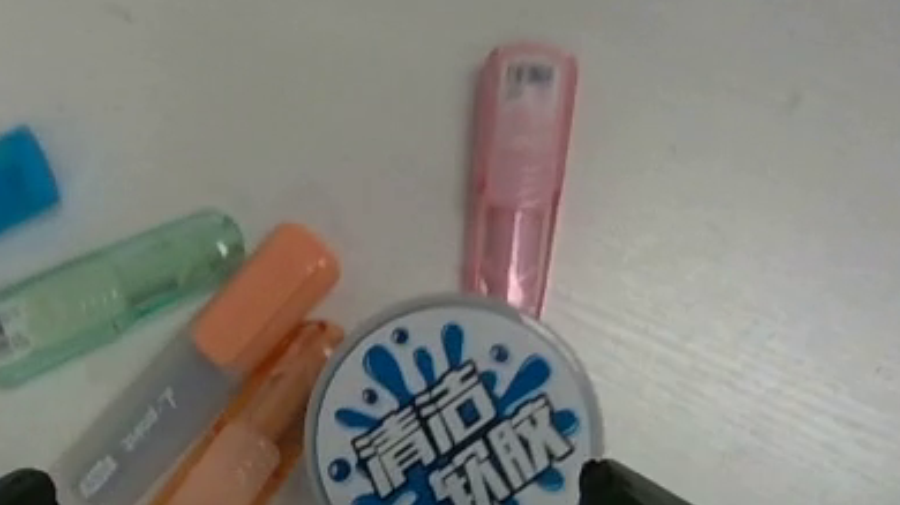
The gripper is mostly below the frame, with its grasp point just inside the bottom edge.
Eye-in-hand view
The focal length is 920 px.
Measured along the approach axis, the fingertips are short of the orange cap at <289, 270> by 10.2 cm.
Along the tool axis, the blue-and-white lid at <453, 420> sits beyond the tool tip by 3.4 cm.
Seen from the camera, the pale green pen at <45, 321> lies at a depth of 25.9 cm.
